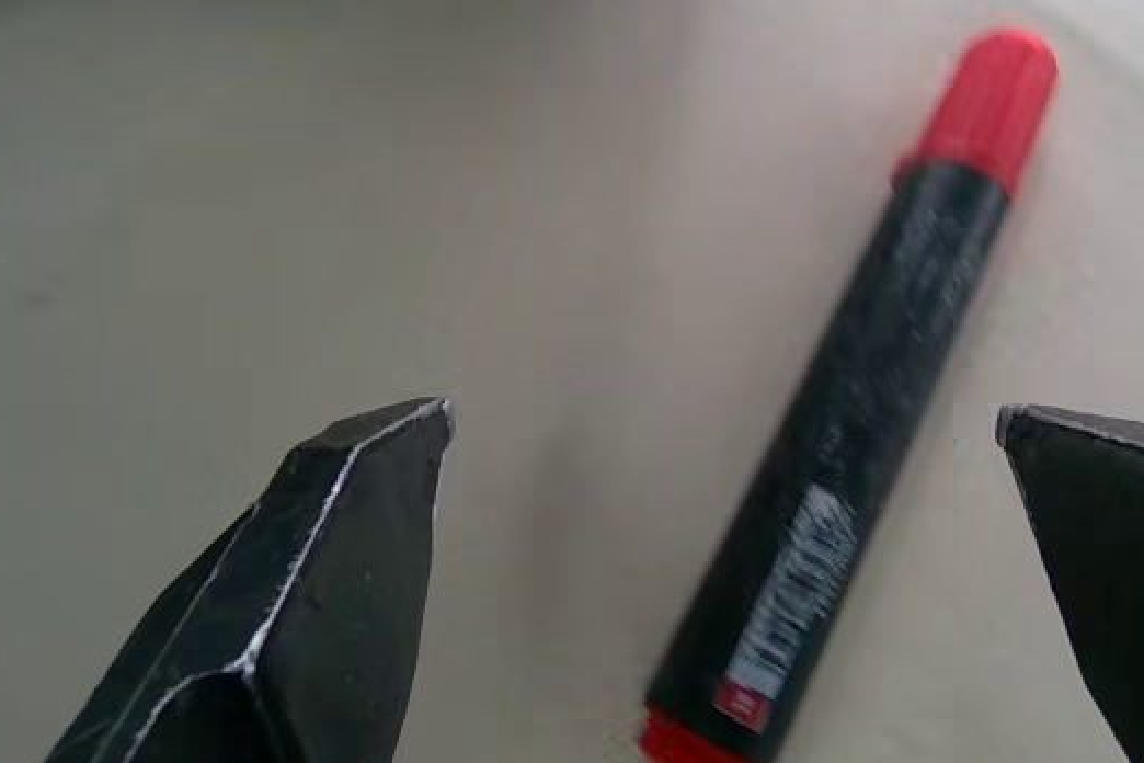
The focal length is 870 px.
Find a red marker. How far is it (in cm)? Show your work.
Position in the image: (860, 424)
Endpoints: (800, 384), (915, 438)
Span in pixels = √((915 − 800)² + (438 − 384)²) = 127 px
Real span ≈ 1.9 cm
Distance from the camera = focal length × real span ÷ span in pixels = 870 × 1.9 ÷ 127 = 13.0 cm
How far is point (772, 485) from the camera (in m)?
0.126
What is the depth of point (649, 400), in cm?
13.5
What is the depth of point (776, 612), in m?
0.115
